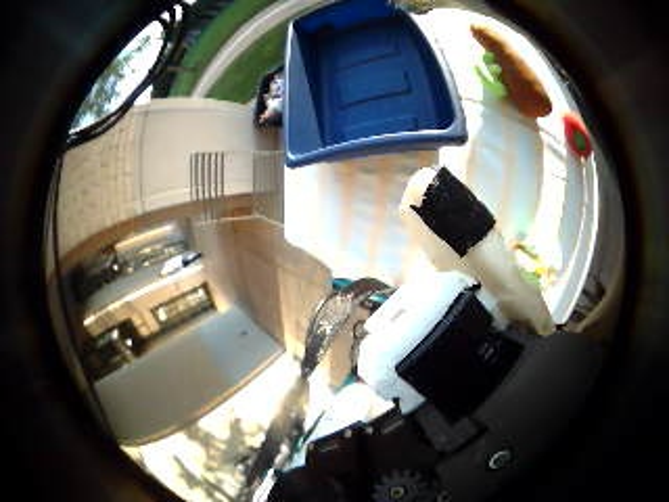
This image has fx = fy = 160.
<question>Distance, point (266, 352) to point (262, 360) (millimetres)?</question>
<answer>201 mm</answer>
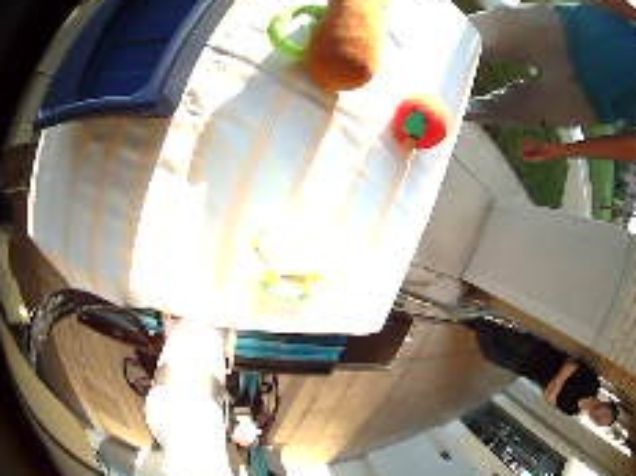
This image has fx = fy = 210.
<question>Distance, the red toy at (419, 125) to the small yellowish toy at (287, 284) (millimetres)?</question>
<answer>244 mm</answer>
